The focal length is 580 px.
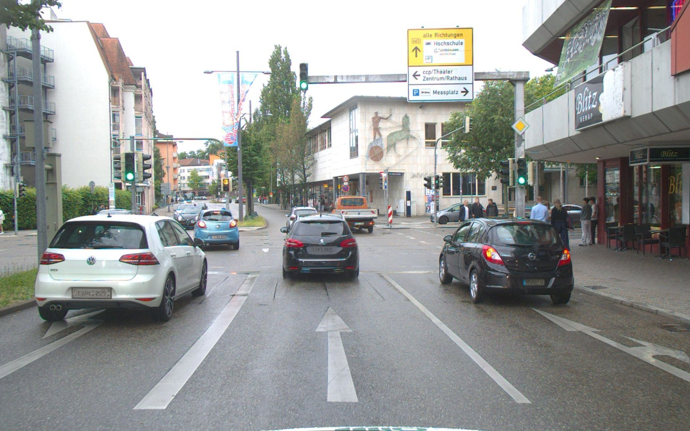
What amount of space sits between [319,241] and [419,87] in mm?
7789

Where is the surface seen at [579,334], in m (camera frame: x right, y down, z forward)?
(2.99, 1.52, 7.57)

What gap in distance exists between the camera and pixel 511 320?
8.57 metres

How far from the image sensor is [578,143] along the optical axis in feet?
53.2

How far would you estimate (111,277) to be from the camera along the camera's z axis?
7.57 m

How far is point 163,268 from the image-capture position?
7988 millimetres

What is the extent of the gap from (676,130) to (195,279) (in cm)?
951

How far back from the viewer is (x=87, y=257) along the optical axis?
7.54 m

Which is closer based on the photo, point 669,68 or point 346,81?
point 669,68

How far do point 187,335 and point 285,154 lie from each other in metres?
69.2

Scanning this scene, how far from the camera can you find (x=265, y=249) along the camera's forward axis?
73.3 feet

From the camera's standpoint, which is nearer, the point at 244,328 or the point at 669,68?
the point at 244,328

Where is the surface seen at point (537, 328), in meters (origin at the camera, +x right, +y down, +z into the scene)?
(2.56, 1.52, 7.96)

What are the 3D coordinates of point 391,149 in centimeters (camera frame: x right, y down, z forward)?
(363, -519, 5091)

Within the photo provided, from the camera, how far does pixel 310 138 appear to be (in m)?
77.3

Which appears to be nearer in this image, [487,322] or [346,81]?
[487,322]

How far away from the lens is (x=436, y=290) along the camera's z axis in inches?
453

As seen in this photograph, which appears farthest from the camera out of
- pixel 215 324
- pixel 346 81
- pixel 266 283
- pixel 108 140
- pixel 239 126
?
pixel 108 140

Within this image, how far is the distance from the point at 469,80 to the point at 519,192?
39936mm

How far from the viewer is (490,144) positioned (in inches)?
1477

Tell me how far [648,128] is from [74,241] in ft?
36.5

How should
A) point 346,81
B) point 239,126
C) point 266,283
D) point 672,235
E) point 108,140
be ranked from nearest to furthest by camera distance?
point 266,283 < point 672,235 < point 346,81 < point 239,126 < point 108,140

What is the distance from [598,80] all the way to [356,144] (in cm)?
3862
